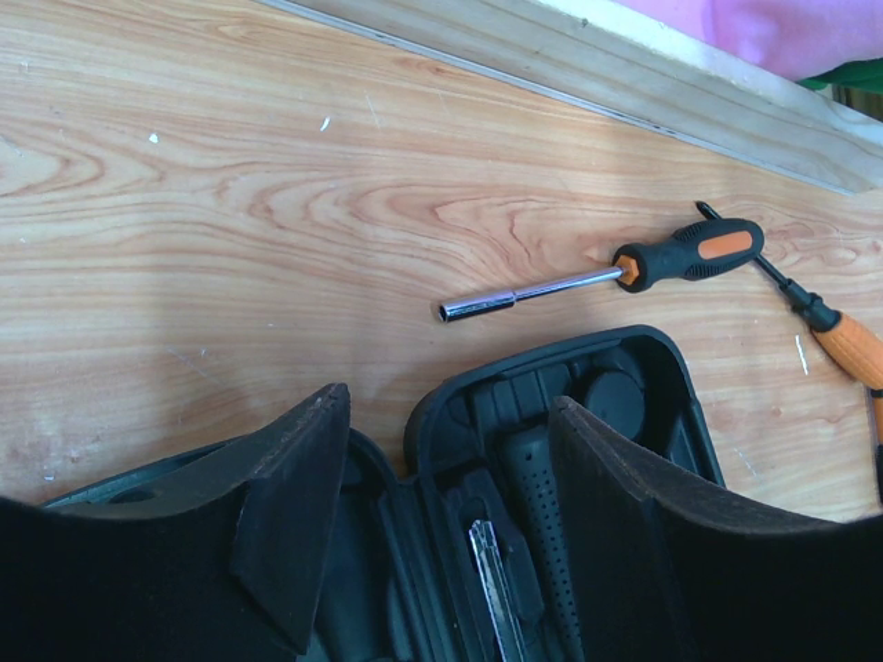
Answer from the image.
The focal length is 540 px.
Moving the center of a region of interest from the screwdriver at pixel <700, 251> over to the orange handle at pixel <857, 350>, is the horizontal move to the left or right?
right

To extend this photo's scene beyond the gripper, continuing away from the screwdriver at pixel <700, 251>, should I add canvas on the right or left edge?
left

